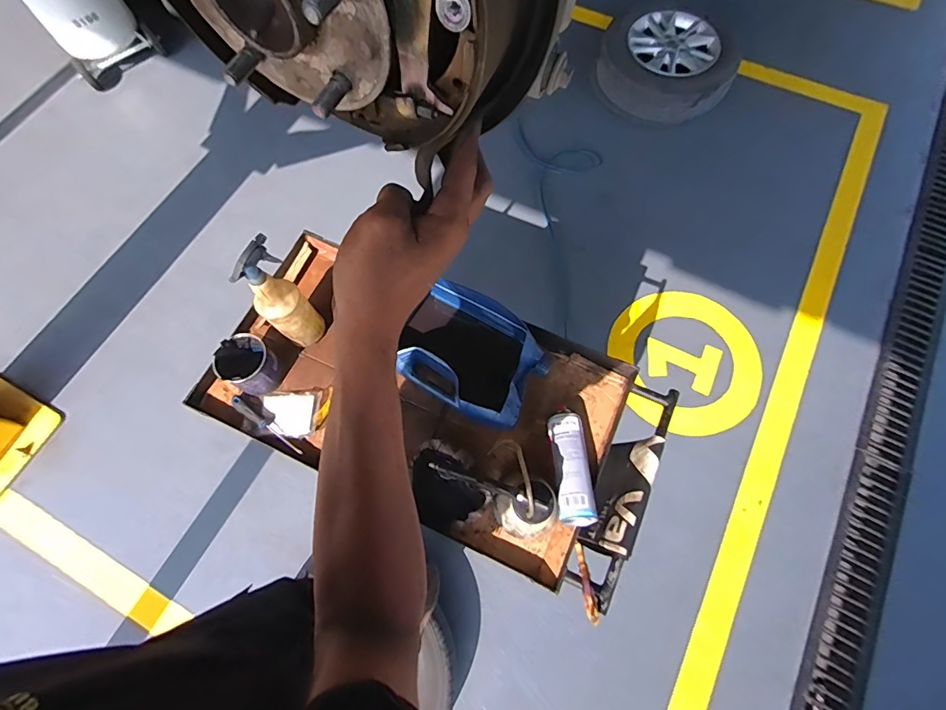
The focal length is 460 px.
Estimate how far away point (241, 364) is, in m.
0.869
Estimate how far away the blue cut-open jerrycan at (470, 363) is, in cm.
91.8
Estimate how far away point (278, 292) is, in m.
0.811
